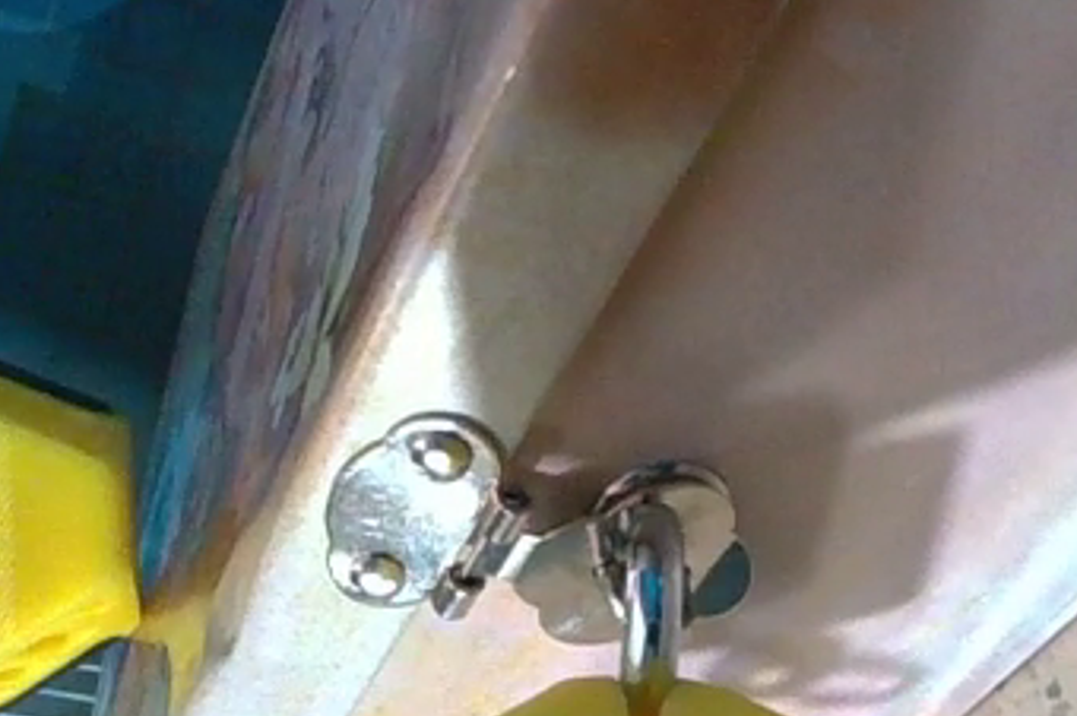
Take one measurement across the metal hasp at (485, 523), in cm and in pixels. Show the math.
Real span: about 3.7 cm
Edges: (329, 494), (750, 574)
Span in the image = sqrt((750 - 329)^2 + (574 - 494)^2) = 429 px
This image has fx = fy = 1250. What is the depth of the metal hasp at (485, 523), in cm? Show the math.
Depth = focal length * real span / span in the image = 1250 * 3.7 / 429 = 10.8 cm
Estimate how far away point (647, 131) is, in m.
0.08
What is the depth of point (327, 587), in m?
0.11
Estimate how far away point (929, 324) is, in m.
0.10
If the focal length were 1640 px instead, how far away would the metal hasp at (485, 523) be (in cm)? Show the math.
Depth = focal length * real span / span in the image = 1640 * 3.7 / 429 = 14.1 cm
